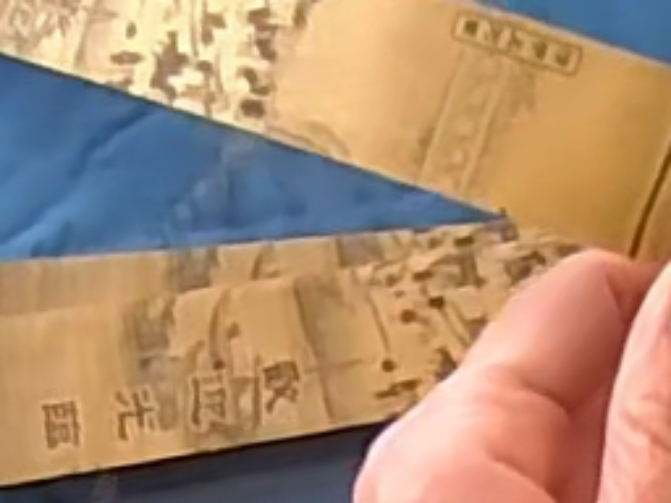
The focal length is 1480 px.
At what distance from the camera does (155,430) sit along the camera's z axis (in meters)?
0.29

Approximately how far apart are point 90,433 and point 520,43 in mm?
122

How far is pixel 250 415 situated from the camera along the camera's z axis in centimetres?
29.2

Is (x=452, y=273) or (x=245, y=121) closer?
(x=245, y=121)

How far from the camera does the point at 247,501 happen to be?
0.991 feet

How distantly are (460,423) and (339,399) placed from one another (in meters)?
0.08

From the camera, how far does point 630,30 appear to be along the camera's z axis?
1.070 ft

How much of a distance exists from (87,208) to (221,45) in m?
0.09

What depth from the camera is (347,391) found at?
0.954 feet

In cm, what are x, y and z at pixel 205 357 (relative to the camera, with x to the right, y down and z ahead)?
(-2.5, 2.1, 29.6)

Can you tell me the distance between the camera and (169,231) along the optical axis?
32.8 cm

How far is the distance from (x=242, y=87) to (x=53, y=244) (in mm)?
96

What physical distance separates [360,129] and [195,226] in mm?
102

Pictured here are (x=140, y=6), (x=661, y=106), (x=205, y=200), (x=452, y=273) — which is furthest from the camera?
(x=205, y=200)

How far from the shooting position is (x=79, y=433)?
0.965 ft

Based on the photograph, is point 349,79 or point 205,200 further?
point 205,200

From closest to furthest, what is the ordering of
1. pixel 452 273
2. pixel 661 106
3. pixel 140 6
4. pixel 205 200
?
pixel 661 106 < pixel 140 6 < pixel 452 273 < pixel 205 200

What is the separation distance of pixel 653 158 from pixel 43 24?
12.4cm

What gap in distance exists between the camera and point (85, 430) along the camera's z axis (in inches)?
11.59

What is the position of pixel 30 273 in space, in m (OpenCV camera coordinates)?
(-0.062, 0.005, 0.307)

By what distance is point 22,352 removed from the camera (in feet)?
0.98

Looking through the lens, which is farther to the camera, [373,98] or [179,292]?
[179,292]

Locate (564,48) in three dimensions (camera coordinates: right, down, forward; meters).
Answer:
(0.035, -0.031, 0.226)
